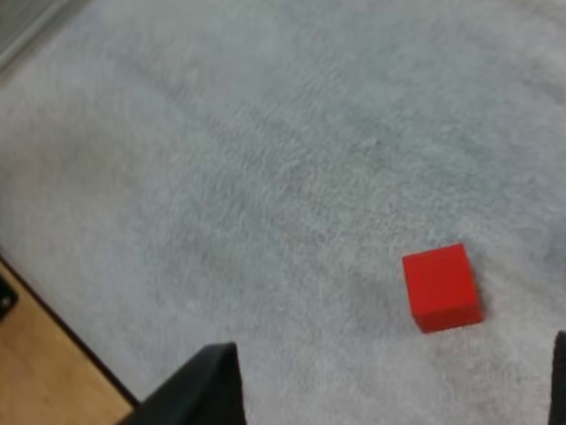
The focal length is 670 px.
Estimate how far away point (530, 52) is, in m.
0.475
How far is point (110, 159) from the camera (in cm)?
54.8
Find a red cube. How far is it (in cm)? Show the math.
Pixel: (442, 290)
Edge pixels: (433, 250), (450, 327)
Apparent size = √((450 − 433)² + (327 − 250)²) = 79 px
Actual size ≈ 4.8 cm
Distance = focal length × actual size ÷ apparent size = 670 × 4.8 ÷ 79 = 40.7 cm
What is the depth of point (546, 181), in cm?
43.4
